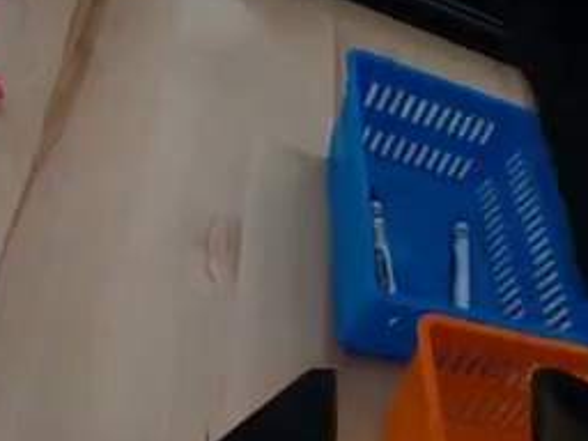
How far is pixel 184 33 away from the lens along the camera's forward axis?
1.412ft

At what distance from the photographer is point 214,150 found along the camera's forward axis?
1.245 ft

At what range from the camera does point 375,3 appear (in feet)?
1.720

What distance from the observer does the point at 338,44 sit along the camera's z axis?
0.485 m

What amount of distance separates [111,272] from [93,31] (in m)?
0.152

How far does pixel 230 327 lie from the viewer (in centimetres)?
31.4

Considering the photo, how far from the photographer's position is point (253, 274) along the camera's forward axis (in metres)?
0.337

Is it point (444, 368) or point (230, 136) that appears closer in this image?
point (444, 368)

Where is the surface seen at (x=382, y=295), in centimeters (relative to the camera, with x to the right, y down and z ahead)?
(3.4, 2.9, 28.3)

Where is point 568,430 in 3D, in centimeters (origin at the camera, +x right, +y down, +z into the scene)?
(3.4, 2.6, 8.7)

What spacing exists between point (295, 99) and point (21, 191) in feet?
0.546

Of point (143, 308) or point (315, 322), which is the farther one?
point (315, 322)

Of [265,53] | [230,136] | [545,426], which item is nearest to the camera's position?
[545,426]

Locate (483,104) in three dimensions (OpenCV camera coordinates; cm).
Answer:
(10.2, -6.2, 39.8)

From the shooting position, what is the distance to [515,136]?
1.321 feet

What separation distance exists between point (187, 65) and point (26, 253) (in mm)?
154

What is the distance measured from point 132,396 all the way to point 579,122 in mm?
203

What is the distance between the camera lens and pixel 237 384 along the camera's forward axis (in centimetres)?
29.6

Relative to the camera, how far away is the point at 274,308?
328 mm

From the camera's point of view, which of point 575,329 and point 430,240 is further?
point 430,240

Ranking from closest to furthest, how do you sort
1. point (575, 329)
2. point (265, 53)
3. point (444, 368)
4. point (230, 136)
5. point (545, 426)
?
point (545, 426) → point (444, 368) → point (575, 329) → point (230, 136) → point (265, 53)

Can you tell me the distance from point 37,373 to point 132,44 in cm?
19.9
